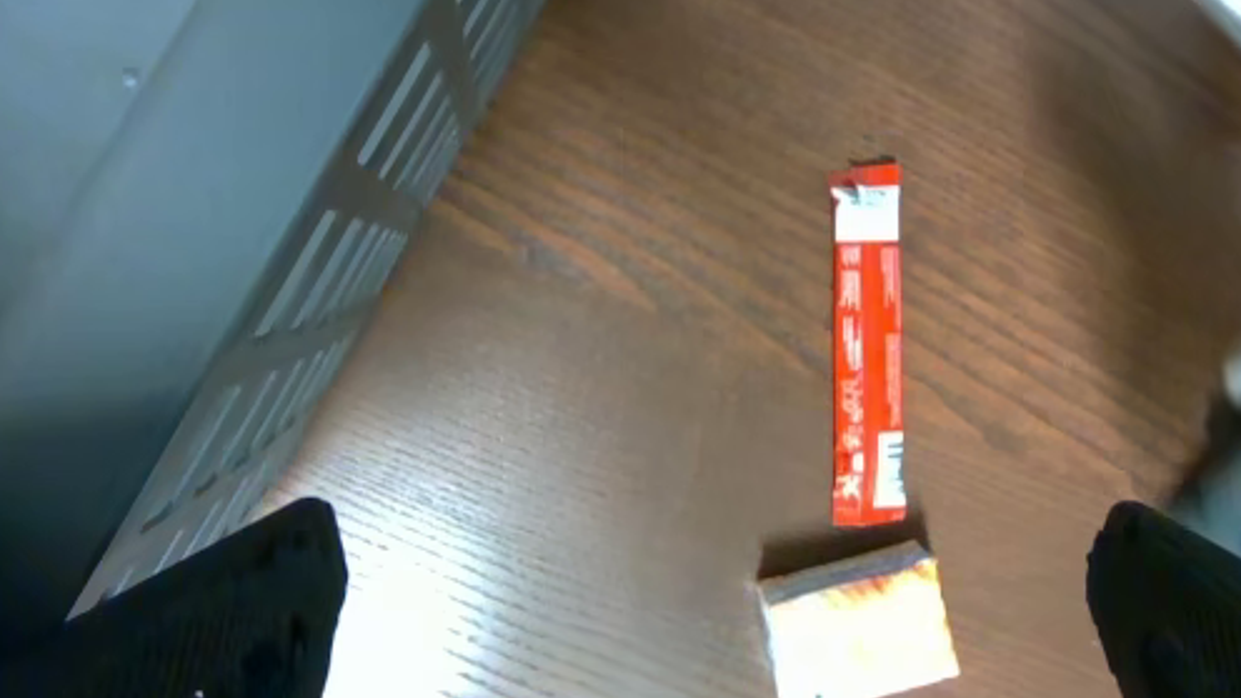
(1) What does the red stick packet located at (866, 283) measure lengthwise?
Solution: approximately 15.7 cm
(2) Is the breadth of the red stick packet located at (866, 283) smaller than 1 cm? Return a boolean.
Solution: false
(3) i need the depth for the red stick packet located at (866, 283)
Solution: approximately 35.5 cm
